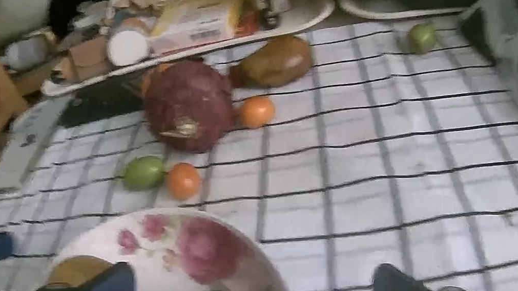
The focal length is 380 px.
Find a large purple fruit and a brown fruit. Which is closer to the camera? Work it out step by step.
Large purple fruit: at (188, 106), depth ≈ 28.9 cm
Brown fruit: at (275, 62), depth ≈ 34.6 cm
Compare the depths: 28.9 < 34.6
Closer to the camera: large purple fruit
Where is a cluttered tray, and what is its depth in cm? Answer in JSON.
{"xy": [311, 18], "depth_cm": 42.4}
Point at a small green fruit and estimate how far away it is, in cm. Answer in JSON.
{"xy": [421, 37], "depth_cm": 33.0}
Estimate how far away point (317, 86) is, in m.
0.350
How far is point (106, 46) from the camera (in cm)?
45.9
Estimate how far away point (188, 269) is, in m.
0.246
